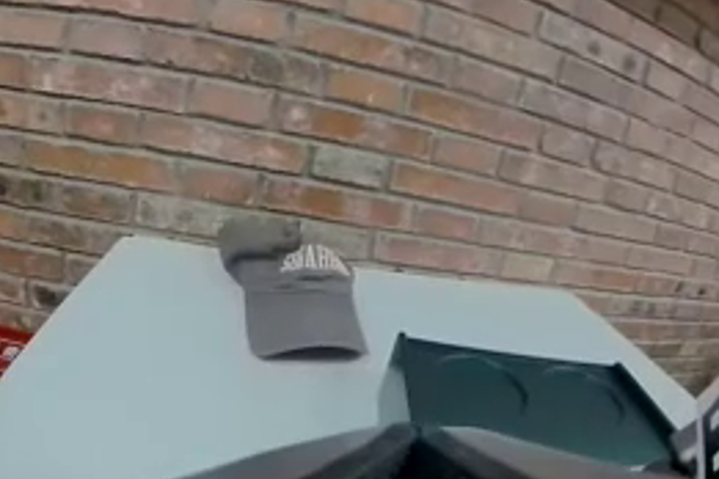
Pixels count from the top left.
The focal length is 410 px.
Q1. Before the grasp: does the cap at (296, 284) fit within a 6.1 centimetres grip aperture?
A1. Nope.

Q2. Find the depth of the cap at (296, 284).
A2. About 0.433 metres.

